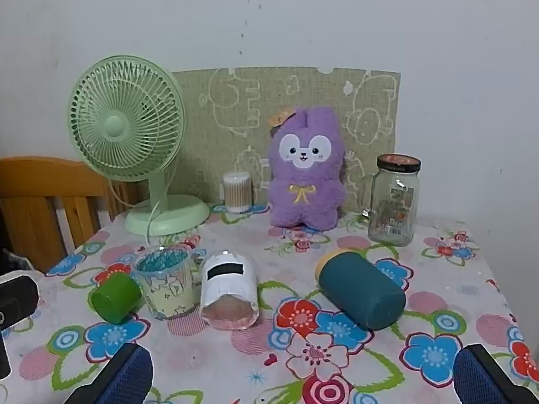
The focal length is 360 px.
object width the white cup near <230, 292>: 64mm
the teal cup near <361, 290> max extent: 119mm
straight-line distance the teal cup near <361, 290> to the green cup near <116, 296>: 290mm
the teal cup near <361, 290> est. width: 68mm
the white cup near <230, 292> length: 90mm
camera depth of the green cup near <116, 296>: 390mm
